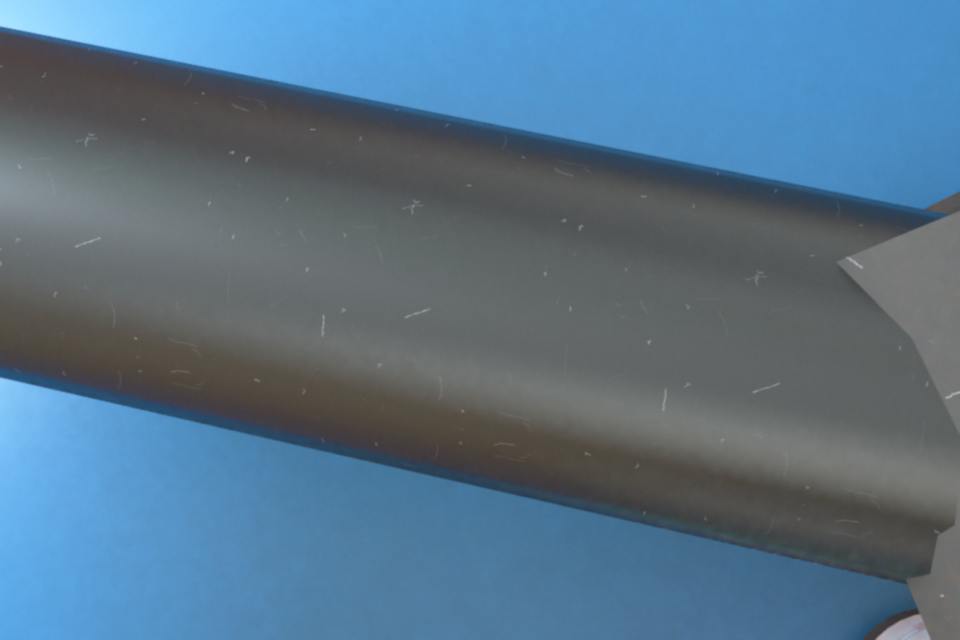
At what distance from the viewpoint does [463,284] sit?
0.306 m

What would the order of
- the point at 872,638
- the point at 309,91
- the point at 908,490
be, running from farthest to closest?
the point at 872,638 > the point at 309,91 > the point at 908,490

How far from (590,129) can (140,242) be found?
330mm

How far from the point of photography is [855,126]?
2.049 feet

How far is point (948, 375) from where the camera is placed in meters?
0.292

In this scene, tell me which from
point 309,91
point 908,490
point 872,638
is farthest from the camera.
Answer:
point 872,638

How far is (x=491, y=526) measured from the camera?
2.029 feet

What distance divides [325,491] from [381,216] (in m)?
0.322

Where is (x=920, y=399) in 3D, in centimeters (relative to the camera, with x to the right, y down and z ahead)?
(7.1, 1.3, 29.5)

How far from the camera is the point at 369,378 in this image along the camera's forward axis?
1.023ft

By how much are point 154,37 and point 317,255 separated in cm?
34.2

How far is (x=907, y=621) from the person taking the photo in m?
0.595

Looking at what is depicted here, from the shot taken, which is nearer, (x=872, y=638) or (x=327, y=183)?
(x=327, y=183)

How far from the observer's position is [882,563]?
1.020 ft

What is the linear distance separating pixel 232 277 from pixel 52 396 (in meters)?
0.330

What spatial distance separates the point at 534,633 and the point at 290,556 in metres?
0.086

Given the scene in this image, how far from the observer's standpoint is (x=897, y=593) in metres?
0.616

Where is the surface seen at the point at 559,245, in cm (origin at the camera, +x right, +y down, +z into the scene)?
(1.3, -1.2, 30.6)

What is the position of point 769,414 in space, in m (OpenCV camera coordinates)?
(0.047, 0.015, 0.299)

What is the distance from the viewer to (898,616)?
609 mm

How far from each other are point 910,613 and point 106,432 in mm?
276

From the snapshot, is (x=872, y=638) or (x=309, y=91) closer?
(x=309, y=91)
